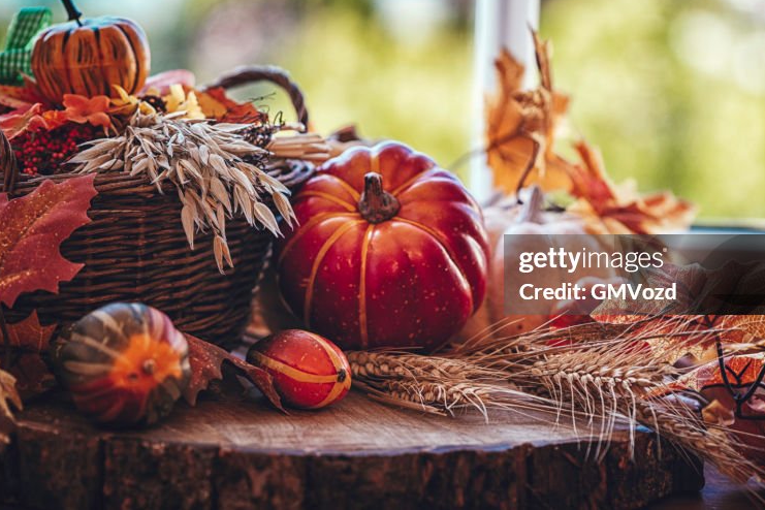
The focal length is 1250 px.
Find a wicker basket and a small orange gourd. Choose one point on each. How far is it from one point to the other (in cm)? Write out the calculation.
Wicker basket: at (116, 229), depth: about 88.5 cm
Small orange gourd: at (124, 364), depth: about 79.4 cm
Difference across the image: about 8.5 cm
Depth difference = 88.5 - 79.4 = 9.1 cm
Straight-line distance = sqrt(difference across the image^2 + depth difference^2) = sqrt(8.5^2 + 9.1^2) = 12.5 cm
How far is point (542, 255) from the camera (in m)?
1.052
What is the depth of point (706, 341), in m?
0.893
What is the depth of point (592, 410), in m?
0.879
